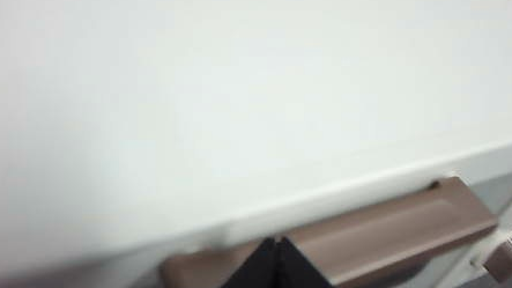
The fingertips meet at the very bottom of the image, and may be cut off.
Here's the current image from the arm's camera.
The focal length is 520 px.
<question>What forward advance puts the fingertips level with the beige handle located at [361, 246]? Round it.</question>
<answer>~0.06 metres</answer>
<question>So is the beige handle located at [361, 246] left of the fingers, or right of them?</question>
<answer>right</answer>
